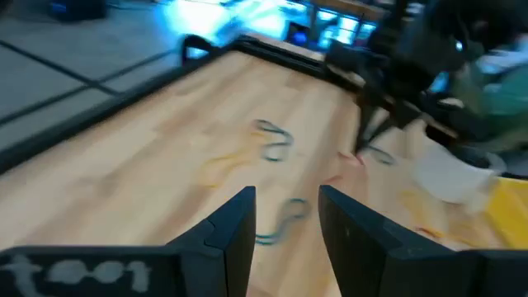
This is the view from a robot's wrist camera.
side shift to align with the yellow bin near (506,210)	Right 336 millimetres
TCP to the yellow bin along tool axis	234 millimetres
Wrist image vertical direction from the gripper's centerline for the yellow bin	Down
